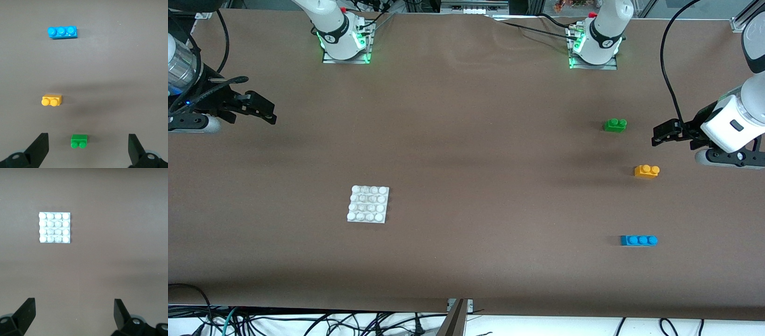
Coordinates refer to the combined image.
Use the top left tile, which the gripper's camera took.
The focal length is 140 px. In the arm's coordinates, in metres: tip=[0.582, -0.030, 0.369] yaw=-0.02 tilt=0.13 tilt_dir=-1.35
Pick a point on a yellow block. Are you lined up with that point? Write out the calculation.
Yellow block: at (51, 100)
Going straight down, the gripper lands at: (92, 81)
Gap right in the image ≈ -0.146 m
Gap up in the image ≈ -0.057 m
Image right, in the arm's axes = (cos(yaw), sin(yaw)) = (cos(-0.02), sin(-0.02)) = (1.000, -0.020)
Image up, in the arm's axes = (-sin(yaw), cos(yaw)) = (0.020, 1.000)
Move = gap right · image right + gap up · image up = -0.146 · (1.000, -0.020) + (-0.057) · (0.020, 1.000) = (-0.147, -0.054) m
Goal = tip + move = (0.582, -0.030) + (-0.147, -0.054) = (0.435, -0.084) m
Length of the move = √((-0.147)² + (-0.054)²) = 0.157 m
Lined up (within 0.02 m)? 0.157 ≥ 0.02, so no
